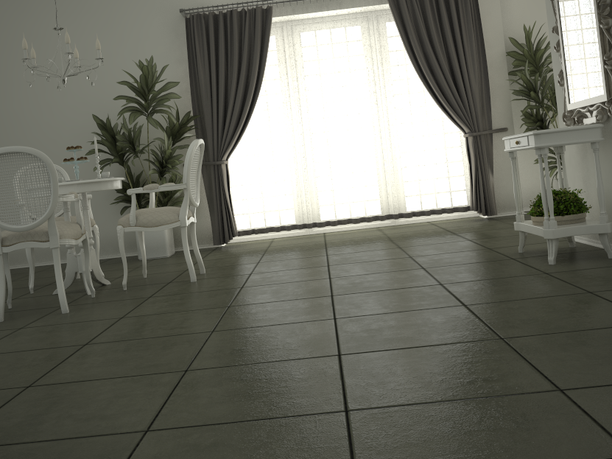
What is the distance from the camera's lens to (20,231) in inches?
157

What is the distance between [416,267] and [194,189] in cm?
181

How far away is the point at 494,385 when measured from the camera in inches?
79.3

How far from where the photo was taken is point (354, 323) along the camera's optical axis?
3.01 meters

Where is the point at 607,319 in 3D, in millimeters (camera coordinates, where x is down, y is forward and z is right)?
(349, 2607, 1180)

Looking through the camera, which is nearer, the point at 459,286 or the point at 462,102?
the point at 459,286

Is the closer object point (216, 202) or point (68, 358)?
point (68, 358)

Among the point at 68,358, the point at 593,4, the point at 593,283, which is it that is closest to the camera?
the point at 68,358

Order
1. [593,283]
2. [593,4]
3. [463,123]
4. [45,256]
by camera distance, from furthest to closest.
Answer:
[45,256], [463,123], [593,4], [593,283]

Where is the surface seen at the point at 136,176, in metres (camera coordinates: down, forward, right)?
(-0.57, 6.96, -1.83)

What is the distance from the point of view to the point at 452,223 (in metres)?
7.06

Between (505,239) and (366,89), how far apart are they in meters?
2.65

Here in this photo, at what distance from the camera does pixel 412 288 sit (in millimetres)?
3670

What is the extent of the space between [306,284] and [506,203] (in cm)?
386

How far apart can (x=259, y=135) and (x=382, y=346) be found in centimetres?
493

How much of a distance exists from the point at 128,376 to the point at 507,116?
5.80 metres

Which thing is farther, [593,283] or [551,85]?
[551,85]

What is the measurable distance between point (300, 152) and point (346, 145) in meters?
0.51

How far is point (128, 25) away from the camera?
7182 mm

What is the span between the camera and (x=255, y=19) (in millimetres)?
6913

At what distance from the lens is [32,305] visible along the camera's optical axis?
15.0ft

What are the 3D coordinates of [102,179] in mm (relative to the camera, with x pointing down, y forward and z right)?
(-365, 4707, -1483)

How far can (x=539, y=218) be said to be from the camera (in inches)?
163
